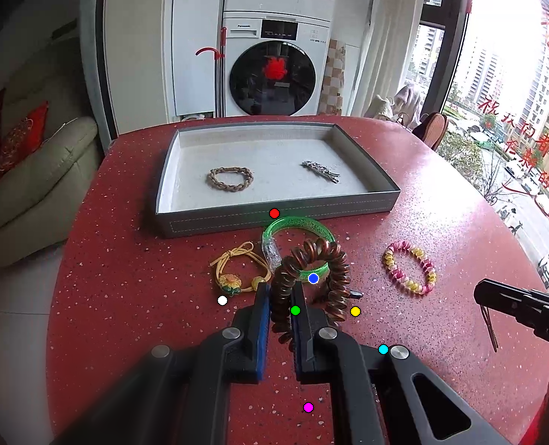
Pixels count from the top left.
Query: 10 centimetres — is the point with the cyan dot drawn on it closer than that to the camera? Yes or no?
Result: no
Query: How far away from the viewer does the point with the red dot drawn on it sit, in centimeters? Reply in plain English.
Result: It's 24.0 centimetres away.
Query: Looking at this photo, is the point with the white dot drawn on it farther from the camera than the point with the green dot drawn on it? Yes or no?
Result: yes
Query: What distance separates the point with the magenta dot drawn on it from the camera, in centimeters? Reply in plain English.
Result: It's roughly 13.0 centimetres from the lens.
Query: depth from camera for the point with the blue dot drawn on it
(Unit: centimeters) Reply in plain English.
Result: 20.4 centimetres or so.
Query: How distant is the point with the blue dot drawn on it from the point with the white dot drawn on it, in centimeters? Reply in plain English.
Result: Close to 8.4 centimetres.
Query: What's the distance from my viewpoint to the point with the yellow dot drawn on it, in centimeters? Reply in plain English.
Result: Somewhere near 18.9 centimetres.
